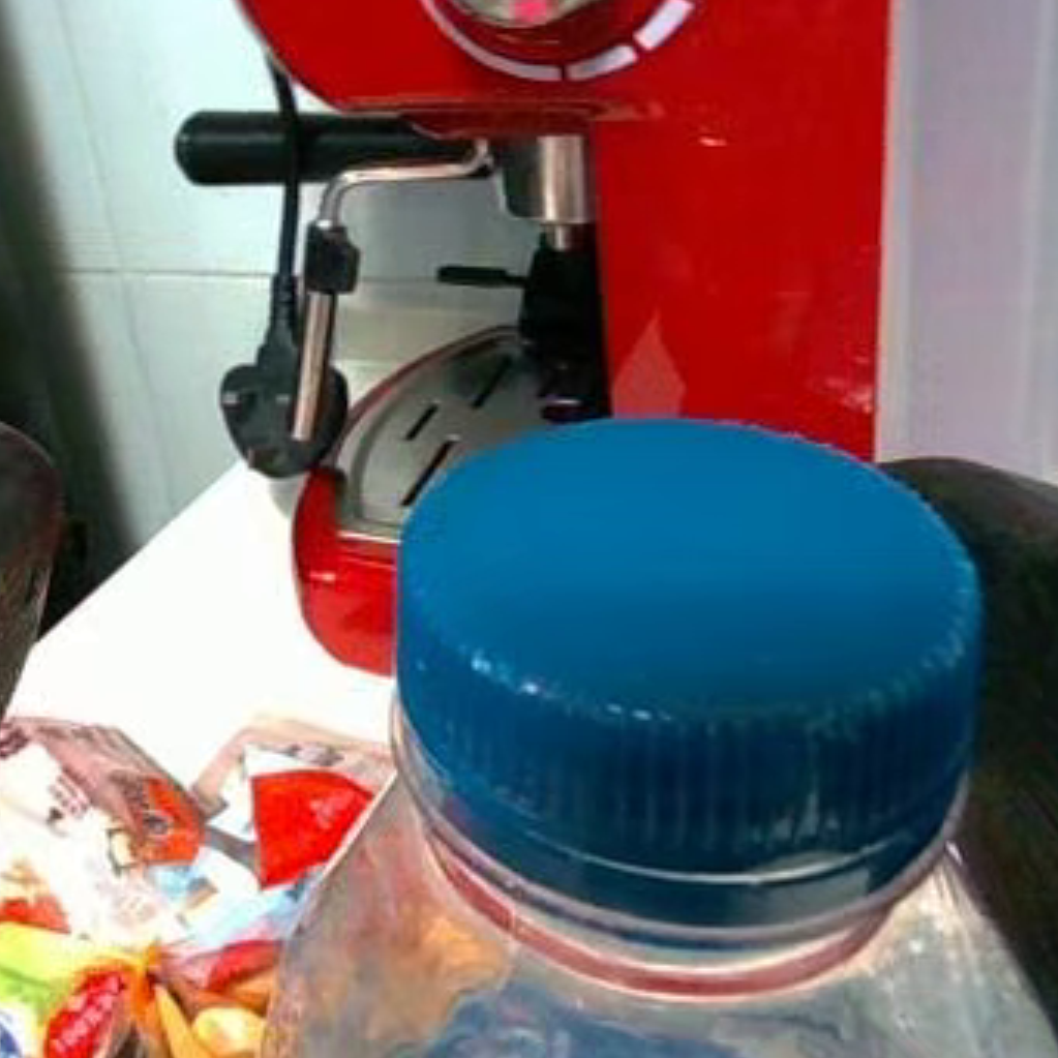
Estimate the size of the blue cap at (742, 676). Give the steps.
Actual size ≈ 3.0 cm
Edge pixels: (398, 676), (978, 676)
Size in pixels = 978 - 398 = 580 px
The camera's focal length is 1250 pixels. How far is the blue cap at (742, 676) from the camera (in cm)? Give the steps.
Distance from the camera = focal length * actual size / size in pixels = 1250 * 3.0 / 580 = 6.5 cm
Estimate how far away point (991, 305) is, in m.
0.267
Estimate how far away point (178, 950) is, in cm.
23.5
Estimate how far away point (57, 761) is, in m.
0.283
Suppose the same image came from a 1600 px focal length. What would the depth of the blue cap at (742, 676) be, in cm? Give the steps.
Distance from the camera = focal length * actual size / size in pixels = 1600 * 3.0 / 580 = 8.3 cm
